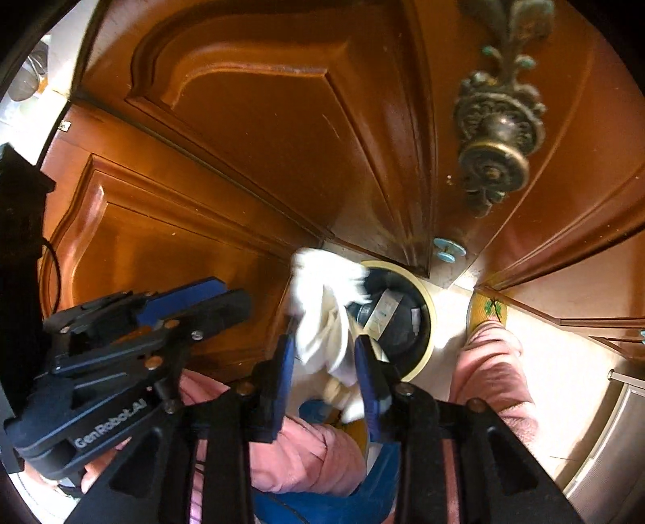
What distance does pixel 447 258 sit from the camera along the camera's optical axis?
22.2cm

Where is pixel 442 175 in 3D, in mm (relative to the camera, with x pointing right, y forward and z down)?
(65, 117, -56)

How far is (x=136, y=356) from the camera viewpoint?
2.73 inches

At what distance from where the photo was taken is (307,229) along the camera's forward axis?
61.0 cm

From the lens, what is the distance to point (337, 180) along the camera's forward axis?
0.703 ft

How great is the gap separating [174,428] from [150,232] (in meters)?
0.30

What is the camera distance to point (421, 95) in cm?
7.1

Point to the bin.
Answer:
[427,322]

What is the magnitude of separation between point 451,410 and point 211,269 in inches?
15.89

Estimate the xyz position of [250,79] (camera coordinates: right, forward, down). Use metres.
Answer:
(-0.038, 0.095, -0.104)

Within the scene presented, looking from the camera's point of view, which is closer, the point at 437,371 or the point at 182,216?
the point at 182,216

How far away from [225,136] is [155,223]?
0.17 meters

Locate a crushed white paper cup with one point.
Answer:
(326, 322)

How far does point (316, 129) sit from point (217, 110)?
0.08 m

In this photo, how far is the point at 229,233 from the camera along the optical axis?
403 millimetres

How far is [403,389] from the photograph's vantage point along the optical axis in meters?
0.08

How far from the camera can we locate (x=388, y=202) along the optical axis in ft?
0.70

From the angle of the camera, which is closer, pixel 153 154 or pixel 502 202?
pixel 502 202

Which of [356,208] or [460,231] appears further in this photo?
[356,208]
